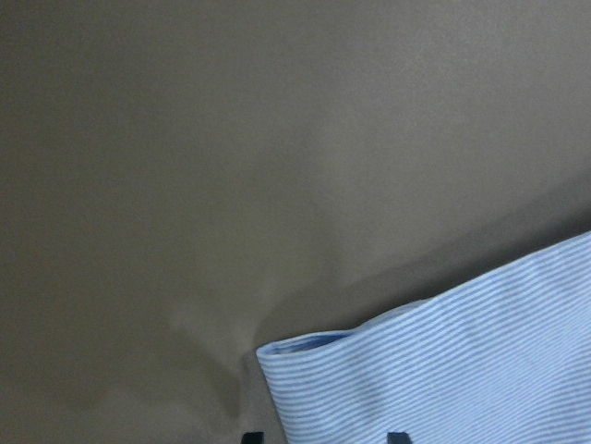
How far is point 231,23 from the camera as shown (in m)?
0.15

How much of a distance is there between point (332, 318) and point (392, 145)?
73mm

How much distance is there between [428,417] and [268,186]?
0.12 m

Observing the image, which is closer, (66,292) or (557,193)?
(66,292)

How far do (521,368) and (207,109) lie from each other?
7.04 inches

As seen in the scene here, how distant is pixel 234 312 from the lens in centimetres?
15.8

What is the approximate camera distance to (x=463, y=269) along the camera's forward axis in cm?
19.3

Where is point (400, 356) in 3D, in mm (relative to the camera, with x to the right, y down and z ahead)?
(42, 53, 173)

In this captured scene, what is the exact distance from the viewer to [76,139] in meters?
0.14

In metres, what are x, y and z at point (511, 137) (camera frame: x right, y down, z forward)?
(0.096, -0.039, 0.192)

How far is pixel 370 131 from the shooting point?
16.8 cm

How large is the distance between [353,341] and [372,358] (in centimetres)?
1.1

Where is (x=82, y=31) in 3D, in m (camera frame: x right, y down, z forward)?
(-0.066, -0.059, 0.132)

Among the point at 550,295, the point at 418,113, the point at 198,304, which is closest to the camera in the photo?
the point at 198,304

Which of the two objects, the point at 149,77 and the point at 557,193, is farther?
the point at 557,193

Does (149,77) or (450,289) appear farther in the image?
(450,289)

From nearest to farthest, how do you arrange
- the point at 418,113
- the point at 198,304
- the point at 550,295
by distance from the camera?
1. the point at 198,304
2. the point at 418,113
3. the point at 550,295

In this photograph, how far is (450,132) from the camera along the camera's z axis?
0.18 m

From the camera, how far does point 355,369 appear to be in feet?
0.55

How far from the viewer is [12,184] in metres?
0.13

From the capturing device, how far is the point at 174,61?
0.14 meters

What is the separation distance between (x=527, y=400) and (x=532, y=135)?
0.13m

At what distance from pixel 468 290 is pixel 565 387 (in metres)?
0.09
